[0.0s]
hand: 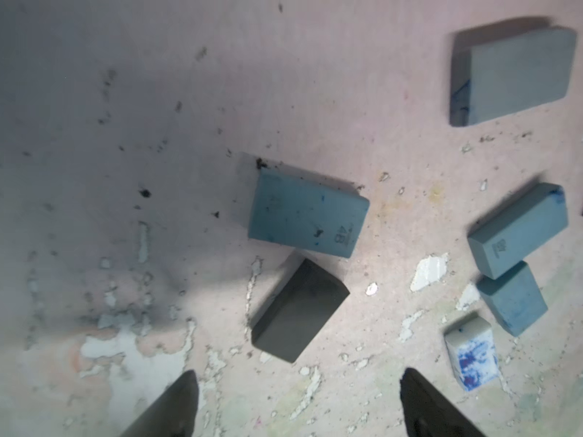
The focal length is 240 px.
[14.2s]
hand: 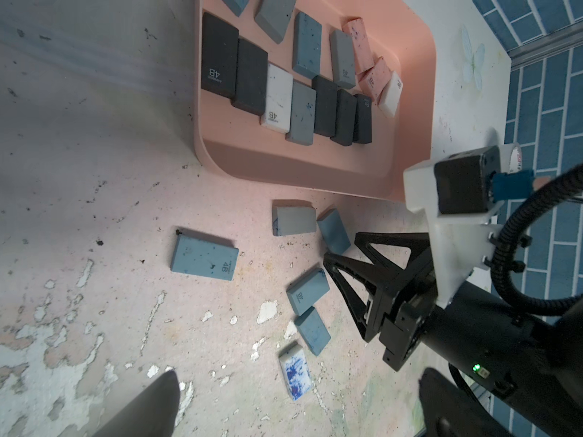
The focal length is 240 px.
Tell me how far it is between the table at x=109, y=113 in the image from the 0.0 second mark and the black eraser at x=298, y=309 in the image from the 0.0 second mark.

9.3 centimeters

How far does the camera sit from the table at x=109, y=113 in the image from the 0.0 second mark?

7.5 centimeters

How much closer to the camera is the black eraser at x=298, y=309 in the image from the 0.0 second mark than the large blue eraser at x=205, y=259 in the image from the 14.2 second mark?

7.4 centimeters

